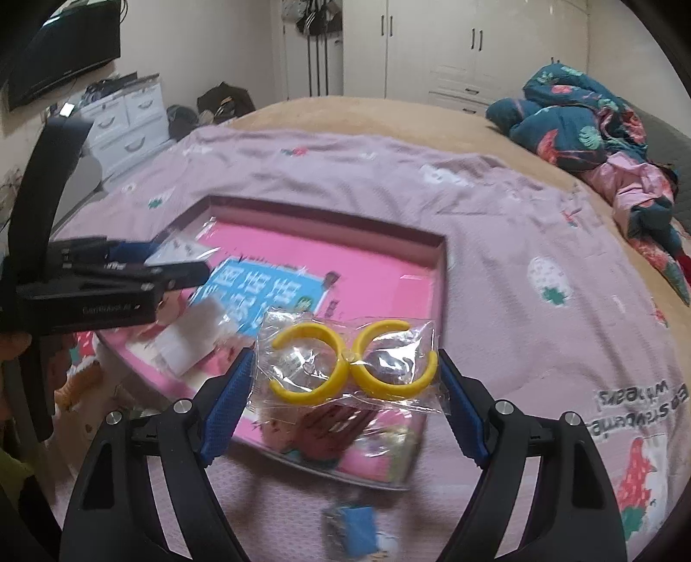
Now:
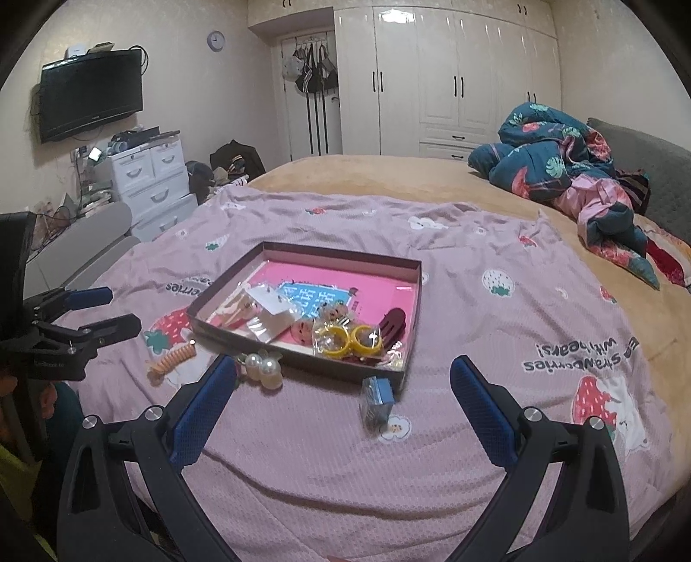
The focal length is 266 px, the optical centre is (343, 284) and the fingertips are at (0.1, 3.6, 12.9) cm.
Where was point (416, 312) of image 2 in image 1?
[439, 329]
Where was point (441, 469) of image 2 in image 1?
out of view
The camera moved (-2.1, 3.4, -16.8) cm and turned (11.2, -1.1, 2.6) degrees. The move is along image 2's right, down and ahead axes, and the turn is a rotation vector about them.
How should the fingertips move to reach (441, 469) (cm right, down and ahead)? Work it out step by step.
In image 1: out of view, so can't triangulate
Estimated depth ≈ 18.3 cm
Right of the camera ≈ 8.8 cm
Down from the camera ≈ 16.6 cm
Offset = (right, down, depth) − fingertips = (8.8, 16.6, 18.3) − (0.1, 3.6, 12.9) = (8.7, 13.0, 5.4) cm
Between the fingers? no
